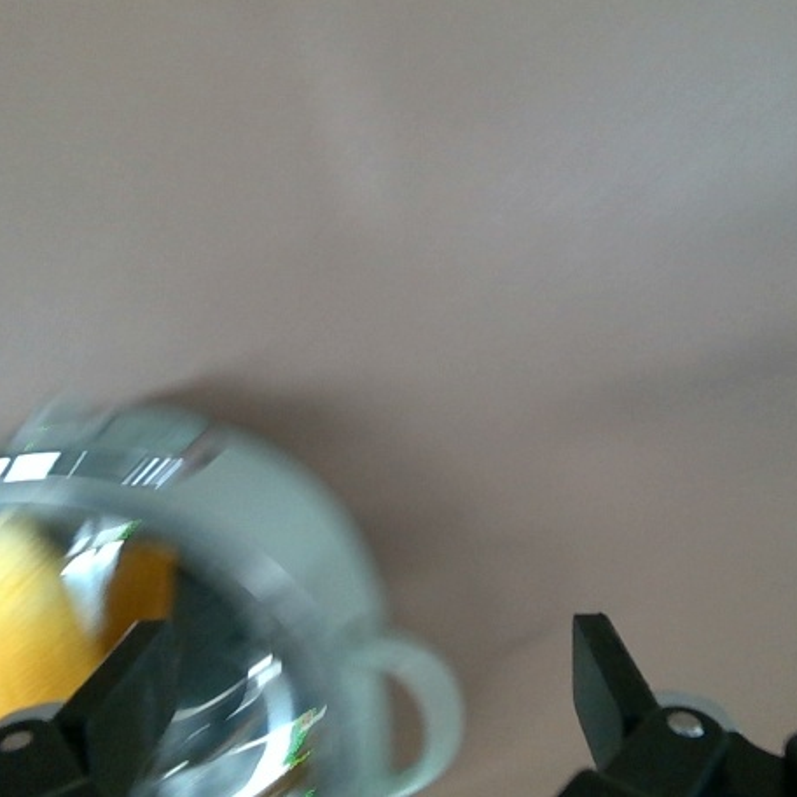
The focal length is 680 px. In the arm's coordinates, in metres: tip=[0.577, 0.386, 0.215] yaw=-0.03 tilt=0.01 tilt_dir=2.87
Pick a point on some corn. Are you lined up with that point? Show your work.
Corn: at (6, 630)
Spot straight below the gripper: (401, 443)
Error right in the image ≈ -0.149 m
Error up in the image ≈ -0.044 m
Image right, in the arm's axes = (cos(yaw), sin(yaw)) = (cos(-0.03), sin(-0.03)) = (1.000, -0.030)
Image up, in the arm's axes = (-sin(yaw), cos(yaw)) = (0.030, 1.000)
Move = error right × image right + error up × image up = -0.149 × (1.000, -0.030) + (-0.044) × (0.030, 1.000) = (-0.150, -0.040) m
Goal = tip + move = (0.577, 0.386) + (-0.150, -0.040) = (0.427, 0.346) m
Length of the move = √((-0.150)² + (-0.040)²) = 0.155 m
Lined up (within 0.02 m)? 0.155 ≥ 0.02, so no
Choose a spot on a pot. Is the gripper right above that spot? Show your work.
Pot: at (298, 518)
Spot straight below the gripper: (401, 443)
Error right in the image ≈ -0.052 m
Error up in the image ≈ -0.031 m
Image right, in the arm's axes = (cos(yaw), sin(yaw)) = (cos(-0.03), sin(-0.03)) = (1.000, -0.030)
Image up, in the arm's axes = (-sin(yaw), cos(yaw)) = (0.030, 1.000)
Move = error right × image right + error up × image up = -0.052 × (1.000, -0.030) + (-0.031) × (0.030, 1.000) = (-0.053, -0.029) m
Goal = tip + move = (0.577, 0.386) + (-0.053, -0.029) = (0.524, 0.357) m
Length of the move = √((-0.053)² + (-0.029)²) = 0.060 m
Lined up (within 0.02 m)? 0.060 ≥ 0.02, so no
